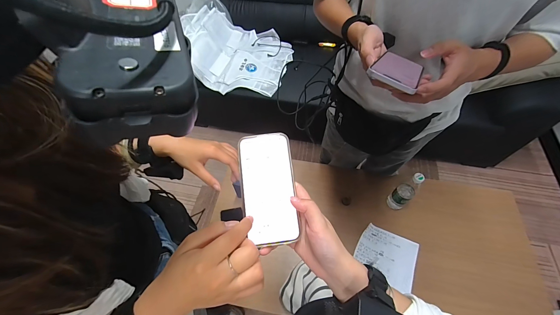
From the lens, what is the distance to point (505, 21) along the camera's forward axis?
442mm

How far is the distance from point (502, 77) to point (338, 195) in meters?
0.93

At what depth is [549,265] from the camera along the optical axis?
44.64 inches

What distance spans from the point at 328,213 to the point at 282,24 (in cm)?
126.1

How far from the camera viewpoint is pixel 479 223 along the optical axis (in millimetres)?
892

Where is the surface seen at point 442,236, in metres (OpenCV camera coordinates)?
(0.598, 0.290, 0.892)

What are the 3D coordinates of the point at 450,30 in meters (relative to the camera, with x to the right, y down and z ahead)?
(0.315, -0.235, 0.448)

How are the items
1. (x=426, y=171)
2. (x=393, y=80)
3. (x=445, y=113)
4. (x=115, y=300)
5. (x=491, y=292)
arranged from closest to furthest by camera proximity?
(x=115, y=300) → (x=393, y=80) → (x=445, y=113) → (x=491, y=292) → (x=426, y=171)

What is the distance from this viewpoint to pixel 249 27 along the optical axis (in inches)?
64.50

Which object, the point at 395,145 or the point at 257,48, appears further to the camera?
the point at 257,48

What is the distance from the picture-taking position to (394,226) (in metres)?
0.92

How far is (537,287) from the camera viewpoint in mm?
777

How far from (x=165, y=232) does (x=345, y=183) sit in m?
0.73

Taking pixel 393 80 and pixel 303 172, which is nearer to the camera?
pixel 393 80

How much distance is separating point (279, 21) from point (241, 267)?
5.463ft

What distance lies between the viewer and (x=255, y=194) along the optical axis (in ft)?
1.05

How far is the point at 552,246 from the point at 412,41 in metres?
1.39

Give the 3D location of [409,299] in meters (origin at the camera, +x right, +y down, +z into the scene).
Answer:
(0.164, 0.178, 0.306)

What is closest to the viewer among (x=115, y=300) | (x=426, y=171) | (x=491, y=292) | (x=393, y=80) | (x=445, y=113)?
(x=115, y=300)

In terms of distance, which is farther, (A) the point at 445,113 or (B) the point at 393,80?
(A) the point at 445,113

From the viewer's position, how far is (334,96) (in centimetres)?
68.4

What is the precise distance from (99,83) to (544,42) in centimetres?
66.6

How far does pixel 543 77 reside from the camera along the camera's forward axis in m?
1.01
